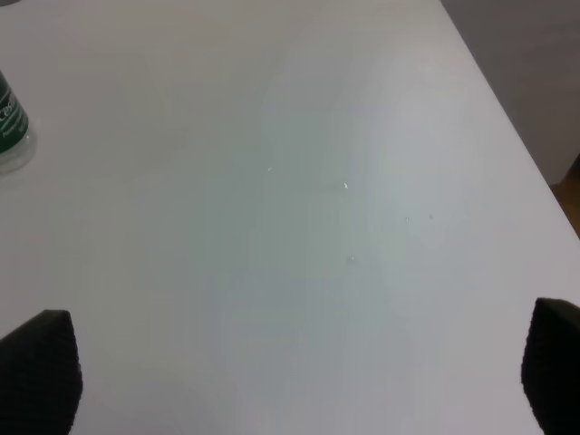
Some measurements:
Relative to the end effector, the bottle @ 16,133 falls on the left.
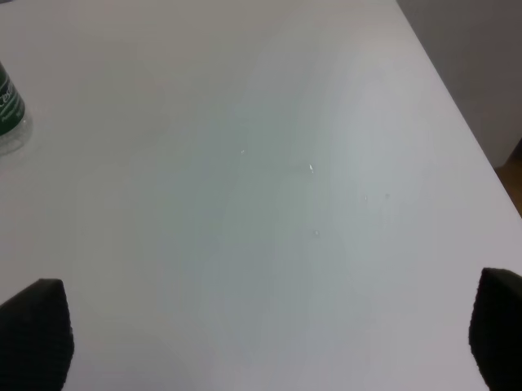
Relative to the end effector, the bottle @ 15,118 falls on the left.
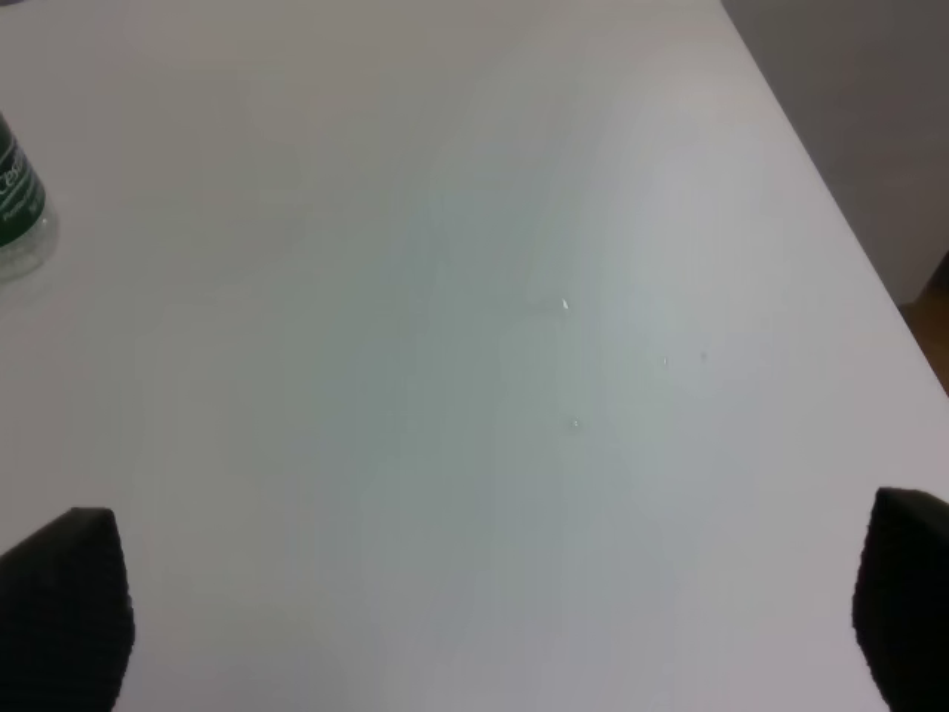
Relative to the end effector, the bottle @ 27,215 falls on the left.
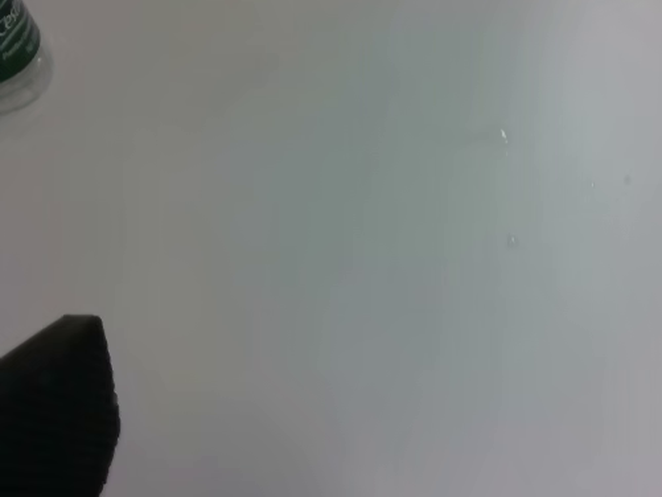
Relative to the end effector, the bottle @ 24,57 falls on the left.
